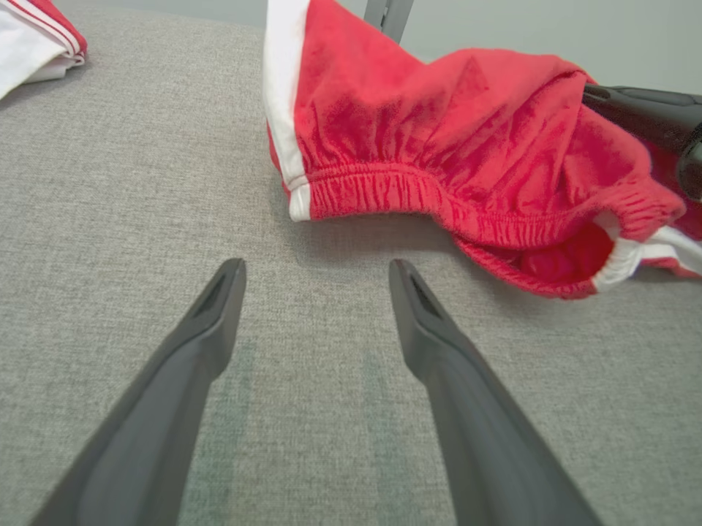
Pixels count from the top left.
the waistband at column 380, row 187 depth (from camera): 5 in.
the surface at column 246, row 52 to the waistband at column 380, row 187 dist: 8 in.
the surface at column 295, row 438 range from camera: 5 in.
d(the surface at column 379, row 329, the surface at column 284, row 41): 5 in.
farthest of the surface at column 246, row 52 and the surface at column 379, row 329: The surface at column 246, row 52.
